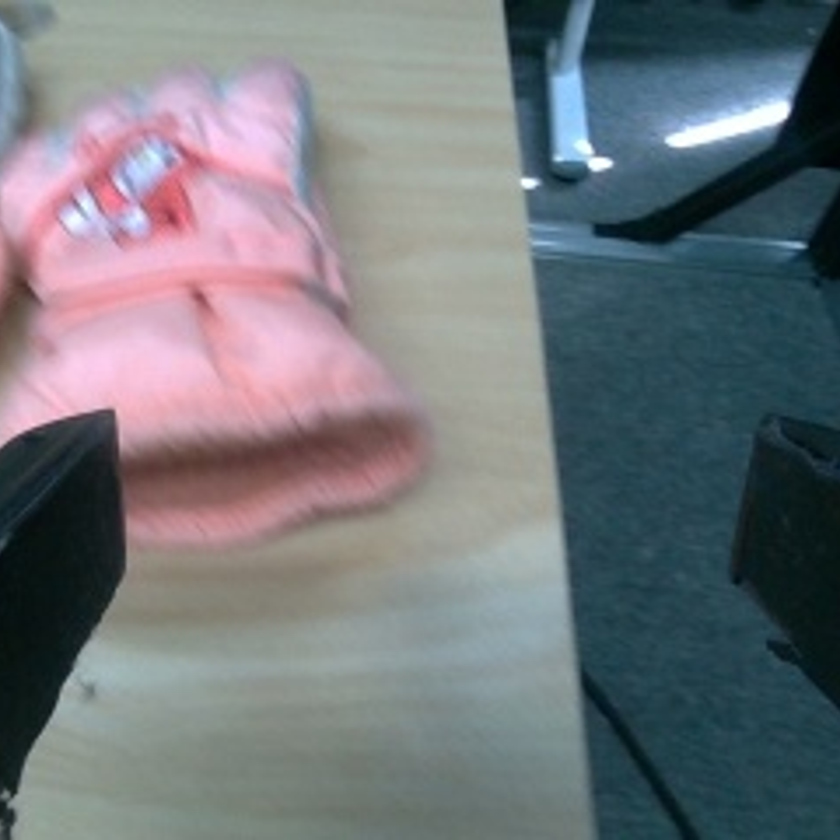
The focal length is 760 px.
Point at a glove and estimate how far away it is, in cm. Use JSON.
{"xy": [159, 211], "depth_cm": 20.7}
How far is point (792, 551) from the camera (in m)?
0.083
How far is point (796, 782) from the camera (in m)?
0.732
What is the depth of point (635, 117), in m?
1.507
